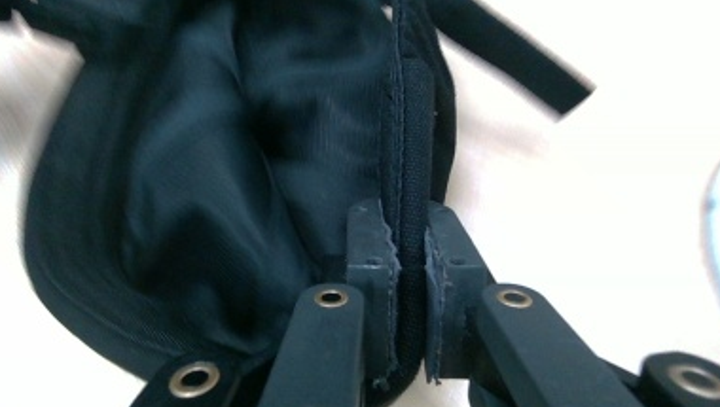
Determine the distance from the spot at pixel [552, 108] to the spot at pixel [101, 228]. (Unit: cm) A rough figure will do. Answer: 18
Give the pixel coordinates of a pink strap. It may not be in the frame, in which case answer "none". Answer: none
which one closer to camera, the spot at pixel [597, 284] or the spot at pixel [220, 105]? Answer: spot at pixel [597, 284]
